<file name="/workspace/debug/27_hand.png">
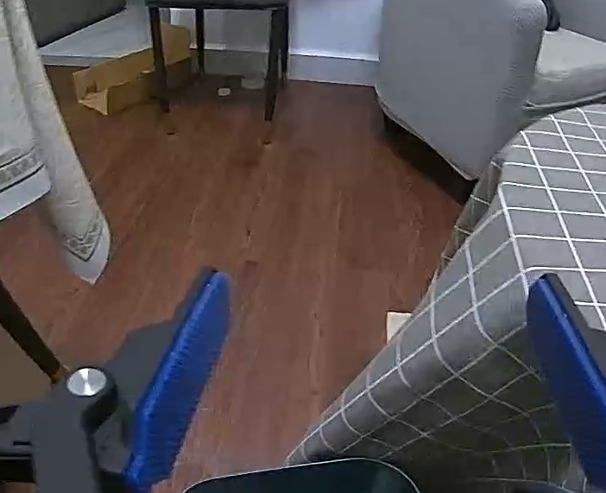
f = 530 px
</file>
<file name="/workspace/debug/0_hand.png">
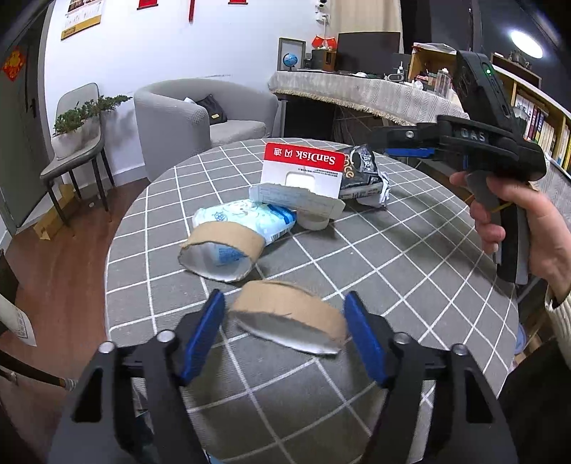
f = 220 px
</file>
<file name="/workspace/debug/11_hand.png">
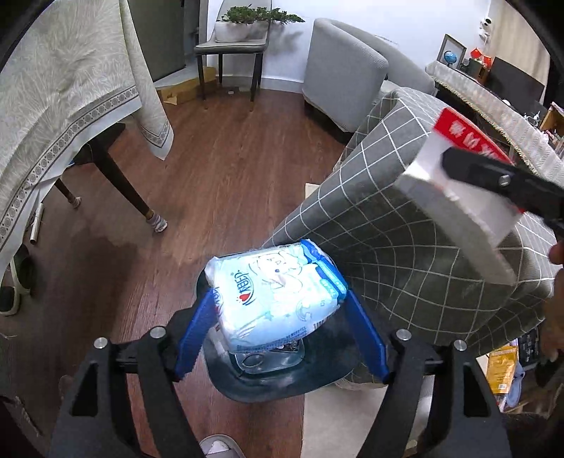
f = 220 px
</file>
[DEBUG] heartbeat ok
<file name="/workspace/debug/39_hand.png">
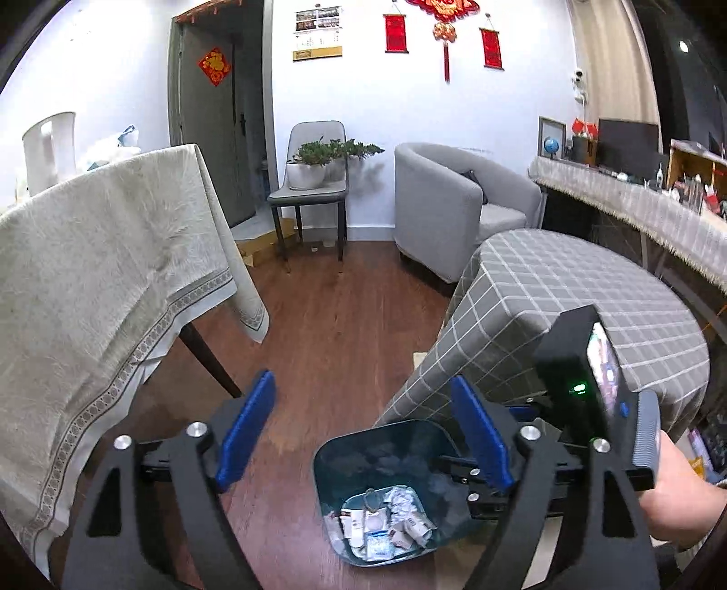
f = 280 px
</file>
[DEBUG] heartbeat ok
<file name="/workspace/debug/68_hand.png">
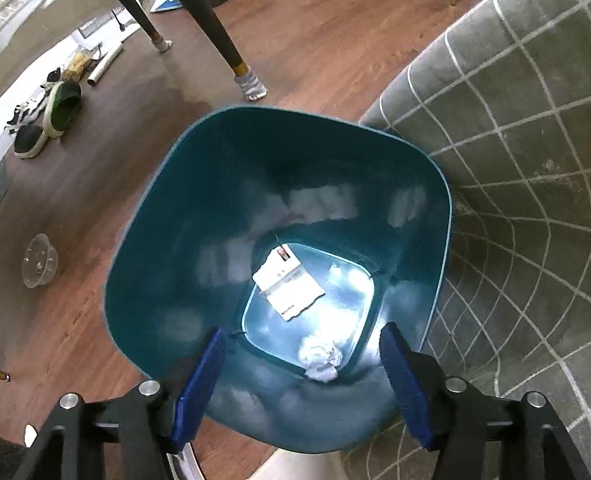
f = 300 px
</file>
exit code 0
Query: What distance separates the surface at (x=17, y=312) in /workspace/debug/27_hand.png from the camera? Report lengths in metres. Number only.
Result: 0.641
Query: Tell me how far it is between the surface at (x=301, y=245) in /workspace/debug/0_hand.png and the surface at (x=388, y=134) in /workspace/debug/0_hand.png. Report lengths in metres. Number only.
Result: 0.114
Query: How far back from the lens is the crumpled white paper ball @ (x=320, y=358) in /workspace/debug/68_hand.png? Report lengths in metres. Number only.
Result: 0.390
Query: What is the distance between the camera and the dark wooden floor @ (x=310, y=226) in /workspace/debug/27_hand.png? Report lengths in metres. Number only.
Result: 1.188
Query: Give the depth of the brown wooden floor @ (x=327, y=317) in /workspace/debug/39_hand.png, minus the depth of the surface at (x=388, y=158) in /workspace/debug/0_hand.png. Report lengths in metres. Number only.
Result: 0.769
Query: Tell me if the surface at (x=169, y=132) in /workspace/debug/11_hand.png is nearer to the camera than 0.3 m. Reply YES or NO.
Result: NO.
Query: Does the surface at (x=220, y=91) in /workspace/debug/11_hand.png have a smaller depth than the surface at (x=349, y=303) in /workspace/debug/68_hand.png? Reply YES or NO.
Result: NO.
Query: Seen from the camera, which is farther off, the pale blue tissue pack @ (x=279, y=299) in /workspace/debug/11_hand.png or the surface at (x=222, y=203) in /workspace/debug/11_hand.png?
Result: surface at (x=222, y=203) in /workspace/debug/11_hand.png
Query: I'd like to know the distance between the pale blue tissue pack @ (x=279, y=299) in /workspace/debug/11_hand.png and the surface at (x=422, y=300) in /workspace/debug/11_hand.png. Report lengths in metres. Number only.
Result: 0.198
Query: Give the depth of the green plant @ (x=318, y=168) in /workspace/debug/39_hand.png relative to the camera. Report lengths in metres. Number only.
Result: 1.319
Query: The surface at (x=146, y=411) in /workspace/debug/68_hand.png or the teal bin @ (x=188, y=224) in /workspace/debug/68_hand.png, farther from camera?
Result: teal bin @ (x=188, y=224) in /workspace/debug/68_hand.png
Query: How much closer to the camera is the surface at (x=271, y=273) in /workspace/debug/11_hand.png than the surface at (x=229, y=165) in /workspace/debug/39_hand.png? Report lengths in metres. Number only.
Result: 2.039
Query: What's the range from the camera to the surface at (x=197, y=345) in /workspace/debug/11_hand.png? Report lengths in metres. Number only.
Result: 0.077
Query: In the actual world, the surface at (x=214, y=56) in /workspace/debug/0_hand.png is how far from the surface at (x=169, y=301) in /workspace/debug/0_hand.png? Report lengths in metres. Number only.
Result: 1.637
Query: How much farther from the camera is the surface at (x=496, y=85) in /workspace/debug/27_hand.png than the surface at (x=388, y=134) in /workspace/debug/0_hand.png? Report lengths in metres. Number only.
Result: 0.855
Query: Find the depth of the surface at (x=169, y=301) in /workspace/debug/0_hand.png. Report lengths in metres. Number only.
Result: 0.127
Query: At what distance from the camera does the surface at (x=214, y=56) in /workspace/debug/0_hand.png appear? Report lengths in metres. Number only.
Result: 1.093
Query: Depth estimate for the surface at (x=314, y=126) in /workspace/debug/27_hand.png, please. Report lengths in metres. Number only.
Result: 1.549
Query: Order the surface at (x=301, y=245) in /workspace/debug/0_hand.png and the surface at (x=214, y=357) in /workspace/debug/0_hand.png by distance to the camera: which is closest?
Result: surface at (x=214, y=357) in /workspace/debug/0_hand.png
